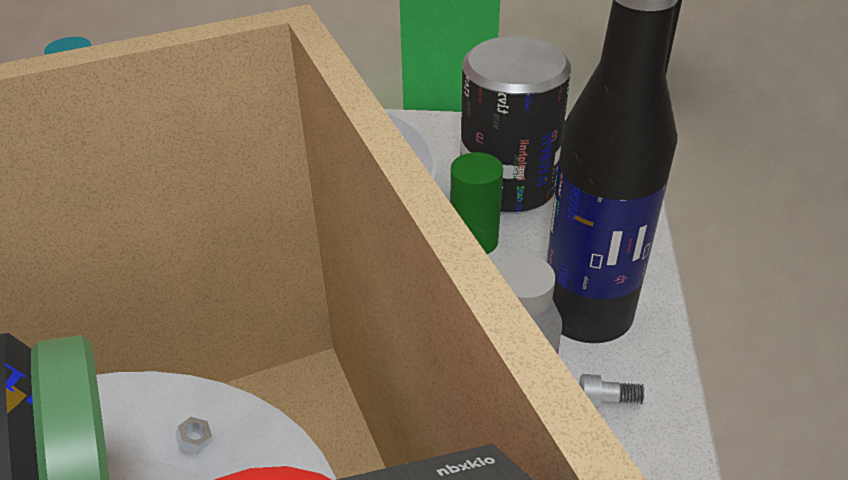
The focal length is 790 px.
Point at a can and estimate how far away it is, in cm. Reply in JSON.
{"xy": [516, 114], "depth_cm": 52.3}
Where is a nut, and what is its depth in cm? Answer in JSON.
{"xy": [193, 427], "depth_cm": 33.9}
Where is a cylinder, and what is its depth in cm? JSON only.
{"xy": [478, 195], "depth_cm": 51.6}
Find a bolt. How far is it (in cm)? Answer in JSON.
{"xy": [610, 390], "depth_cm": 44.8}
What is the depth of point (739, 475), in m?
1.239
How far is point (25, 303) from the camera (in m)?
0.380
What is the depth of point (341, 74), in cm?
31.0
